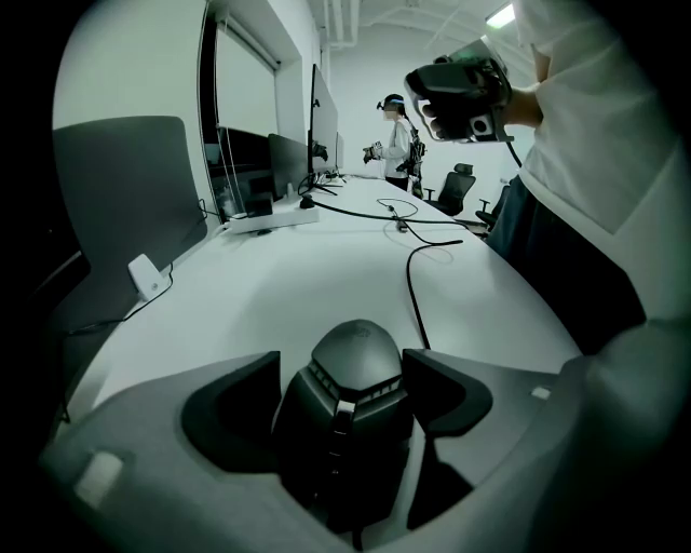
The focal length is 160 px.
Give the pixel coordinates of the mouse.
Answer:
(352, 400)

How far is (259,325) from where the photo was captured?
13.8 cm

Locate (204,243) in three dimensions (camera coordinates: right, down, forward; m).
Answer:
(-0.298, -0.062, 0.278)

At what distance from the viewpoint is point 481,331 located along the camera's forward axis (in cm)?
12.9

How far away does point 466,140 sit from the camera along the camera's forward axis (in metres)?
0.167

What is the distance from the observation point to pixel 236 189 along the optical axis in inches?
26.75

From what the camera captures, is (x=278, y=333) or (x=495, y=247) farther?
(x=495, y=247)

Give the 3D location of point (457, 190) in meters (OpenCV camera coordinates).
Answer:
(1.628, -1.198, 1.938)

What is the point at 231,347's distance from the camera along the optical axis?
0.384 feet

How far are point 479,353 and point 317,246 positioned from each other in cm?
25.2

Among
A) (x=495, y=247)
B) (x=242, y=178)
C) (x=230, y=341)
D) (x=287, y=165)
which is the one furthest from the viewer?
(x=242, y=178)

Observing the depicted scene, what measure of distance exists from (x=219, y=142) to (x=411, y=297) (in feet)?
2.962

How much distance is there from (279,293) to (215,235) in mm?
285

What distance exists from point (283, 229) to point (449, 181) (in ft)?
9.034

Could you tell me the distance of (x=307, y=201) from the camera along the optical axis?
33.4 cm

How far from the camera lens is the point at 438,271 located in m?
0.209

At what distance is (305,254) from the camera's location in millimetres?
244

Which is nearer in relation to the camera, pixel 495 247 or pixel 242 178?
pixel 495 247
